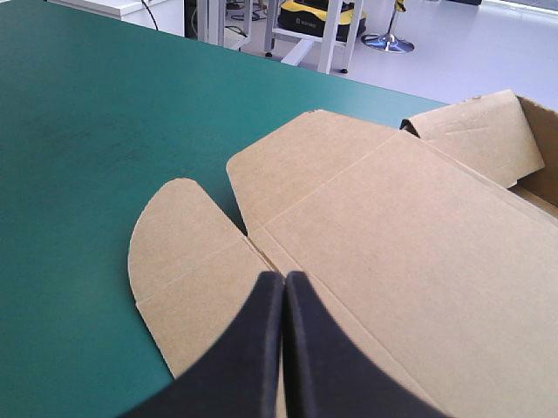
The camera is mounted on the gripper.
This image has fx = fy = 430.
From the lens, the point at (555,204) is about 504 millimeters away.
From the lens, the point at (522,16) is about 4335 millimeters away.
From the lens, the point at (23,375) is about 276 millimeters away.
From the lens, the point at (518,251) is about 309 millimeters away.
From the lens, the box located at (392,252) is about 331 millimeters away.
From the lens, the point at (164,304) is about 325 millimeters away.
